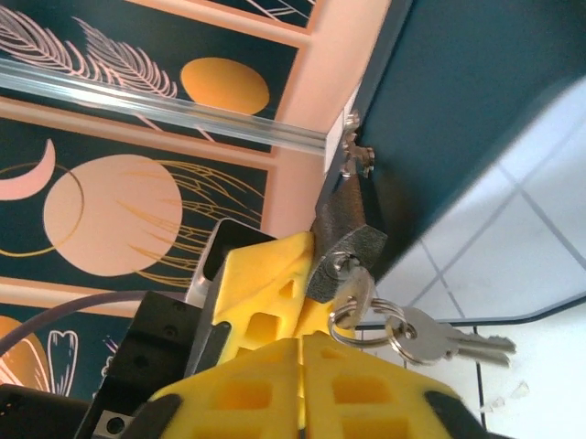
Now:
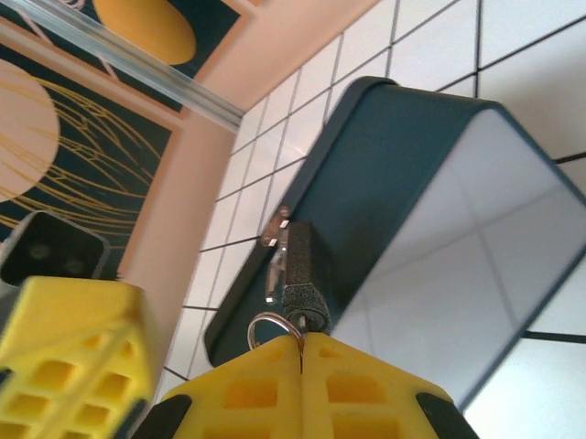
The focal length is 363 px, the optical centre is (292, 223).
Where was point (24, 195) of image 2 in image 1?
[166, 255]
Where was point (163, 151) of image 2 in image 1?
[264, 190]
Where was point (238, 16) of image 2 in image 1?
[296, 49]
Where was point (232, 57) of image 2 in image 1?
[301, 87]
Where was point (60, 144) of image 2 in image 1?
[184, 207]
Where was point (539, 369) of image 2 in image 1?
out of view
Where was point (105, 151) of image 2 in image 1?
[218, 203]
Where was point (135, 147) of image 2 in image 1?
[240, 193]
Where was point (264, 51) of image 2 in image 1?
[328, 71]
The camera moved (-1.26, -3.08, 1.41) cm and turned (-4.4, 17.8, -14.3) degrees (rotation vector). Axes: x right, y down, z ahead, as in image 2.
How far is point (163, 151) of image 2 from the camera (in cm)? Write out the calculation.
In image 1: (264, 190)
Lens distortion: small
Corrected for the turn = (264, 190) rotated by (4.4, -17.8, 14.3) degrees = (158, 137)
Shift in y = 137 − 151 = -14 px
Pixels from centre = 137 − 223 = -86 px
Depth = (focal length × move down − pixels from centre × move ahead) ÷ shift = (363 × (-3.08) − (-86) × 1.41) ÷ (-14) = (-1118.04 − (-121.26)) ÷ (-14) = -996.78 ÷ (-14) = 71.2 cm
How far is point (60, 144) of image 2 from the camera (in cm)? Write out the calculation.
In image 1: (184, 207)
Lens distortion: small
Corrected for the turn = (184, 207) rotated by (4.4, -17.8, 14.3) degrees = (56, 128)
Shift in y = 128 − 144 = -16 px
Pixels from centre = 128 − 223 = -95 px
Depth = (focal length × move down − pixels from centre × move ahead) ÷ shift = (363 × (-3.08) − (-95) × 1.41) ÷ (-16) = (-1118.04 − (-133.95)) ÷ (-16) = -984.09 ÷ (-16) = 61.5 cm
